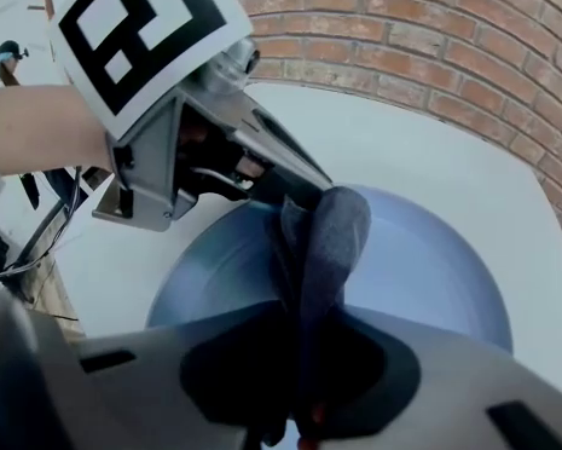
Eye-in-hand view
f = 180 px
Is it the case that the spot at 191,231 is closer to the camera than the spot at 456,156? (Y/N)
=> Y
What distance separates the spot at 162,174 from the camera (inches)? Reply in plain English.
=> Close to 3 inches.
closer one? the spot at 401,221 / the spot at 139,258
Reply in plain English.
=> Pretty sure it's the spot at 401,221.
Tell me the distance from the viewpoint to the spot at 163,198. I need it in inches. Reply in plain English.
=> That's 3 inches.
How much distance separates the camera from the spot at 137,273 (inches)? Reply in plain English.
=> It's 7 inches away.
